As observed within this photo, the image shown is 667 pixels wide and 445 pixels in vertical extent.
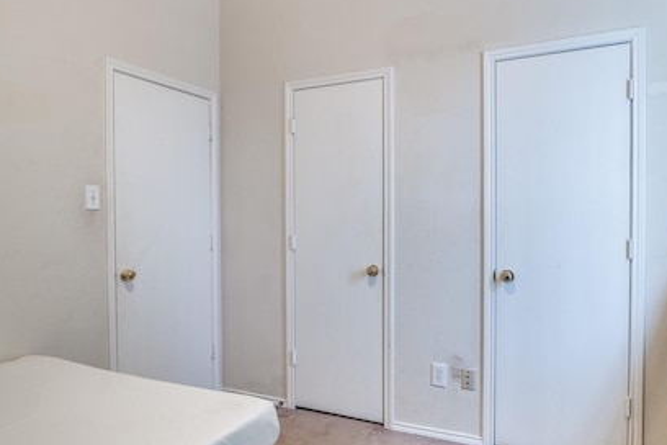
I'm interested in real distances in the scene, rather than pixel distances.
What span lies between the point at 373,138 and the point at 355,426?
67.5 inches

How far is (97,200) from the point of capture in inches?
91.2

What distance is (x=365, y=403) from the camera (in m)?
2.72

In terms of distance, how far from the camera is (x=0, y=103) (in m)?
1.93

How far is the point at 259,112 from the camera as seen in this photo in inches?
120

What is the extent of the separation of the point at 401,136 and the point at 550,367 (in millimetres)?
1451

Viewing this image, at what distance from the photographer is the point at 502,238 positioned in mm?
2375

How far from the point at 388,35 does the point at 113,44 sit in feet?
4.99

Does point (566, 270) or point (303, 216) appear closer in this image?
point (566, 270)

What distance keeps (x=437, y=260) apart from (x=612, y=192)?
0.90m

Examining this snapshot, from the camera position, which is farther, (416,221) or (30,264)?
(416,221)

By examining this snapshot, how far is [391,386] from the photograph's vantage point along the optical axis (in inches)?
104

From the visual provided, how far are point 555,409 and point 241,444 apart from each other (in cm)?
172

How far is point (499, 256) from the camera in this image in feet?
7.82

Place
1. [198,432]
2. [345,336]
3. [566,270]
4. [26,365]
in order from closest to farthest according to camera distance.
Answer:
1. [198,432]
2. [26,365]
3. [566,270]
4. [345,336]

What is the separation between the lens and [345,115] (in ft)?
9.09

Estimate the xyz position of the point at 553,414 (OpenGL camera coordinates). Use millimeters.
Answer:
(1108, -973, -2277)

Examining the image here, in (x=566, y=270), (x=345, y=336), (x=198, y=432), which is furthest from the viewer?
(x=345, y=336)

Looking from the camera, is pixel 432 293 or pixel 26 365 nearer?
pixel 26 365

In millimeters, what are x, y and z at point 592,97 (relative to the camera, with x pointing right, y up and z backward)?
(1240, 596, -2203)

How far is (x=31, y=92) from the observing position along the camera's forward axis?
2.05 meters

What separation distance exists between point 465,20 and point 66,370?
2.54 metres

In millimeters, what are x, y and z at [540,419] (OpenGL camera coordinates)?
(1056, -1010, -2305)
